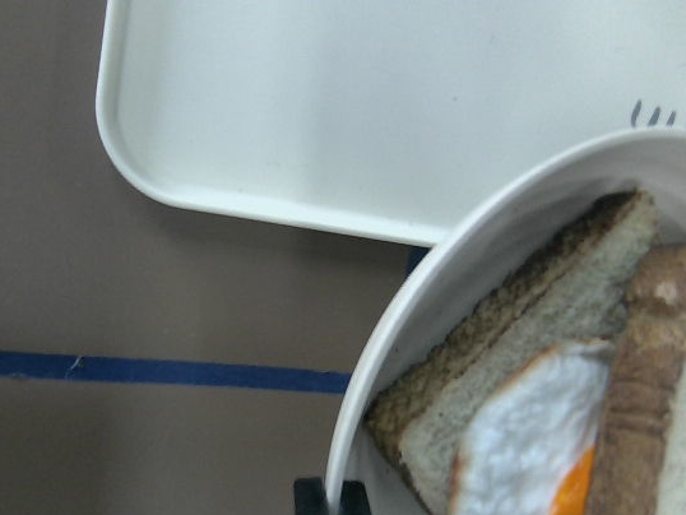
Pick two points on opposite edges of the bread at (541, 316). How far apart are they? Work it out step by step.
Actual span ≈ 11.2 cm
Edges: (400, 470), (650, 199)
Span in the image = √((650 − 400)² + (470 − 199)²) = 369 px
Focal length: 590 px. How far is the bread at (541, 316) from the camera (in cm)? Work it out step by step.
Distance from the camera = focal length × actual span / span in the image = 590 × 11.2 / 369 = 17.9 cm
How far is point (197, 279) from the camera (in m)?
0.244
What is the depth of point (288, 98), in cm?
24.2
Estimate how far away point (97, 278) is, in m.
0.234
